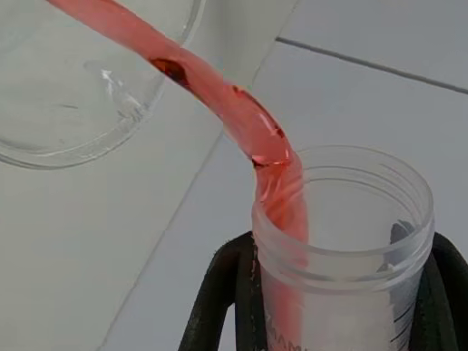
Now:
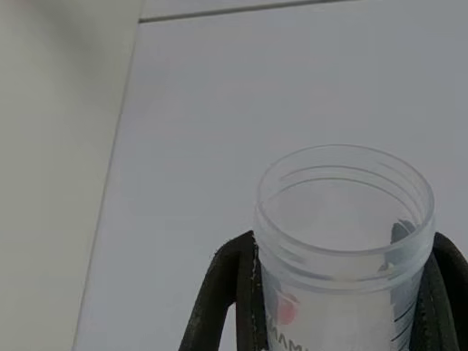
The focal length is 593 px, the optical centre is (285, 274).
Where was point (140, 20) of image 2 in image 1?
[278, 38]
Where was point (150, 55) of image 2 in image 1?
[278, 75]
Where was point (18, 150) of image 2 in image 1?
[139, 121]
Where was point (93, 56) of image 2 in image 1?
[231, 55]
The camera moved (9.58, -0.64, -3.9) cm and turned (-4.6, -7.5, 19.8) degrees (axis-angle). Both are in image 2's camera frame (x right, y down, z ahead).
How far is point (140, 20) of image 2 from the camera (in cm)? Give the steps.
Same point in image 1: (278, 38)
Lens distortion: small
Corrected for the turn = (278, 38) rotated by (4.6, 7.5, -19.8) degrees = (265, -14)
Disparity in x = 265 - 140 = 125 px
Pixels from centre = 265 - 285 = -20 px
Depth = (focal length * move right - pixels from centre * move ahead) / disparity = (593 * 9.58 - (-20) * (-3.9)) / 125 = (5680.94 - 78) / 125 = 5602.94 / 125 = 44.8 cm
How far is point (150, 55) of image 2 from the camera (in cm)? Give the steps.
Same point in image 1: (278, 75)
Lens distortion: small
Corrected for the turn = (278, 75) rotated by (4.6, 7.5, -19.8) degrees = (278, 23)
Disparity in x = 278 - 150 = 128 px
Pixels from centre = 278 - 285 = -7 px
Depth = (focal length * move right - pixels from centre * move ahead) / disparity = (593 * 9.58 - (-7) * (-3.9)) / 128 = (5680.94 - 27.3) / 128 = 5653.64 / 128 = 44.2 cm
